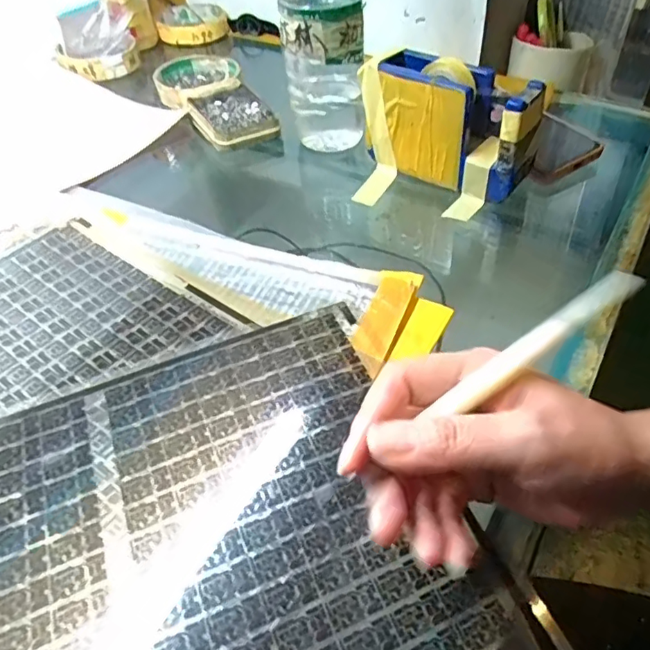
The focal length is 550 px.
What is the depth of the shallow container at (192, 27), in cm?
69.0
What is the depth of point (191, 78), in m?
0.549
